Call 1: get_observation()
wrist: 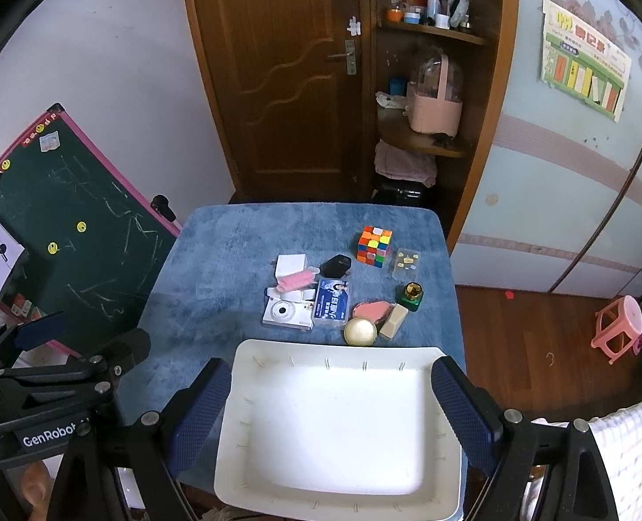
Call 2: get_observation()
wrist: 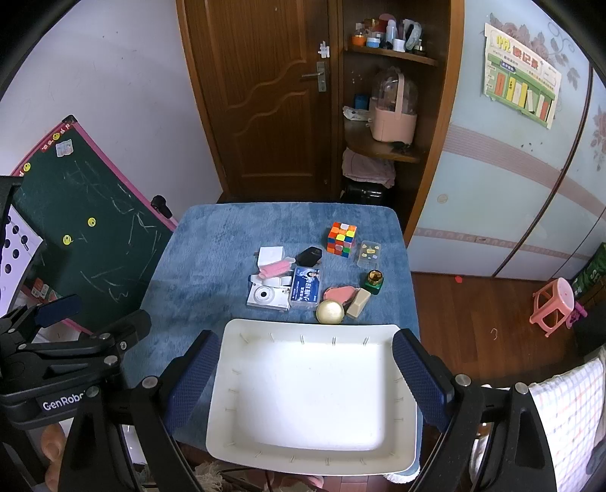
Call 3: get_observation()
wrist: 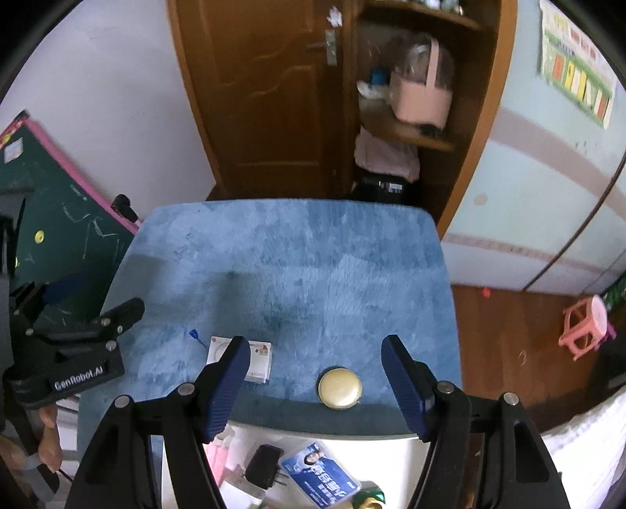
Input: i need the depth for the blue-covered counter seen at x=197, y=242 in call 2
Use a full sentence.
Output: The camera is separated from the blue-covered counter seen at x=197, y=242 in call 2 by 600 mm.
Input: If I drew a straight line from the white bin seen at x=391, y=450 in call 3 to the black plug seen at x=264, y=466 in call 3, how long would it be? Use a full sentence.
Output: As the crow flies, the white bin seen at x=391, y=450 in call 3 to the black plug seen at x=264, y=466 in call 3 is 157 mm.
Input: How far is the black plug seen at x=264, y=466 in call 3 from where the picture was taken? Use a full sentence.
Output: The camera is separated from the black plug seen at x=264, y=466 in call 3 by 215 mm.
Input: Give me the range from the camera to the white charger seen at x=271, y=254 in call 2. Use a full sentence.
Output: The white charger seen at x=271, y=254 in call 2 appears at a camera distance of 523 mm.
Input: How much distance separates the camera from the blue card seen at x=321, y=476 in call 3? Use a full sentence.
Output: The photo places the blue card seen at x=321, y=476 in call 3 at a depth of 199 mm.
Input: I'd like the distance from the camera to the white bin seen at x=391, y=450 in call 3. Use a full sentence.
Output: The estimated depth of the white bin seen at x=391, y=450 in call 3 from the camera is 234 mm.
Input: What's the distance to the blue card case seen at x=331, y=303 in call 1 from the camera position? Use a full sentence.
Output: The camera sees the blue card case seen at x=331, y=303 in call 1 at a depth of 453 mm.
